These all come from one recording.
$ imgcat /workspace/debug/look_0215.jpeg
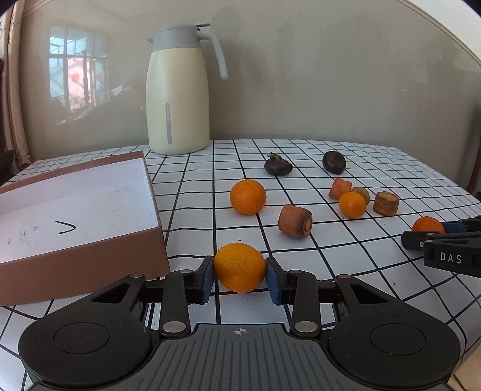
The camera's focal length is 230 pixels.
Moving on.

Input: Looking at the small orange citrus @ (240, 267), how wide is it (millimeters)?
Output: 33
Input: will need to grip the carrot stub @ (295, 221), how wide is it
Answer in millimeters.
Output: 33
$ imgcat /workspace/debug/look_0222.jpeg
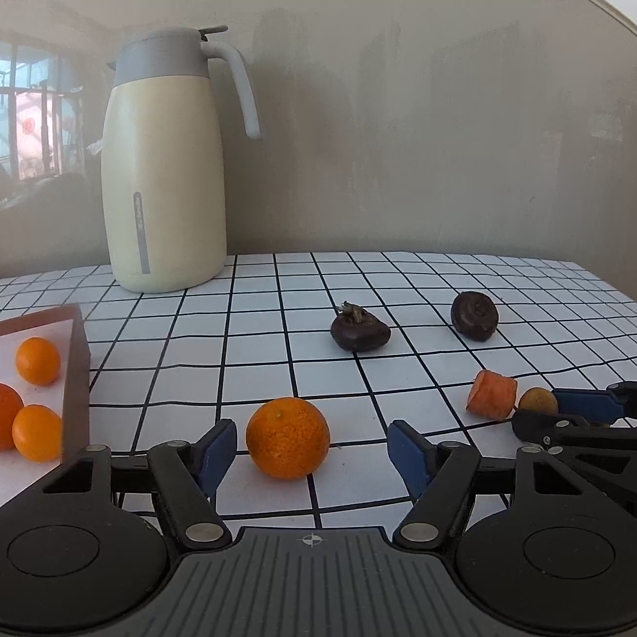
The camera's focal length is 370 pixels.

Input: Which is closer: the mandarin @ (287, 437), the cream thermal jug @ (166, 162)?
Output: mandarin
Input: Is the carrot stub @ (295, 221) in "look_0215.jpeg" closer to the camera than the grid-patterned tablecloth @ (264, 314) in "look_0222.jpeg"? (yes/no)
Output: Yes
